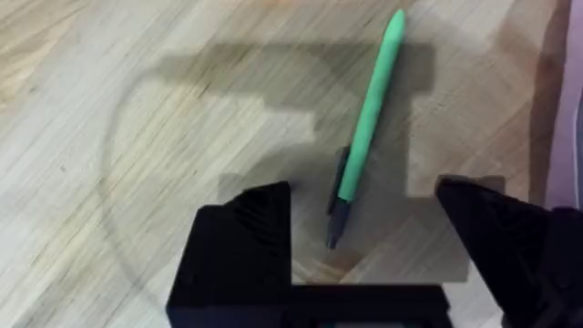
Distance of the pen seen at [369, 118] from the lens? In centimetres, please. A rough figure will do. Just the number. 20
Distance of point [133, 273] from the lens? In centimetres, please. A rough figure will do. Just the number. 22
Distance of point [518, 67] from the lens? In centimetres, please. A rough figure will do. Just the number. 20
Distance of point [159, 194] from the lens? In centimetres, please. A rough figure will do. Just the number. 21
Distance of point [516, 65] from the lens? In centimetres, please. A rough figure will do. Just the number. 20
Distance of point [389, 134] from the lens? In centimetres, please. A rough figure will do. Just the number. 20
